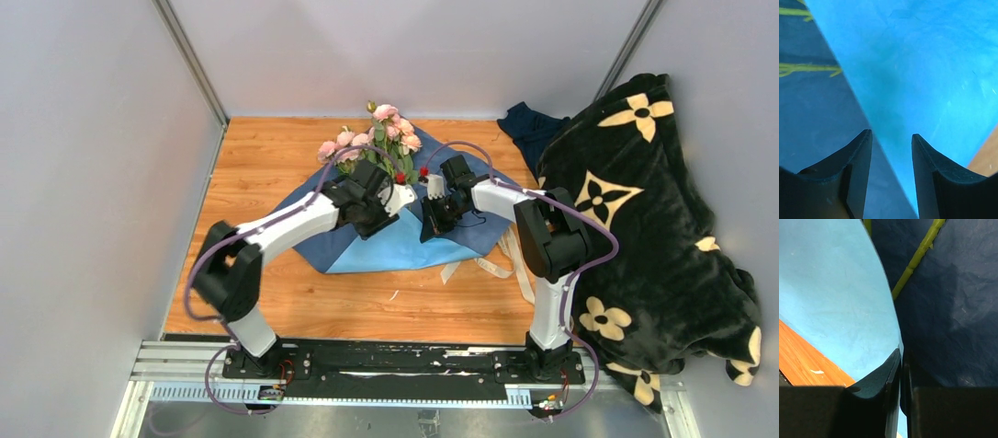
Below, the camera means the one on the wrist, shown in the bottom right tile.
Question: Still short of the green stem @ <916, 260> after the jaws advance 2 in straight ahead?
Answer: no

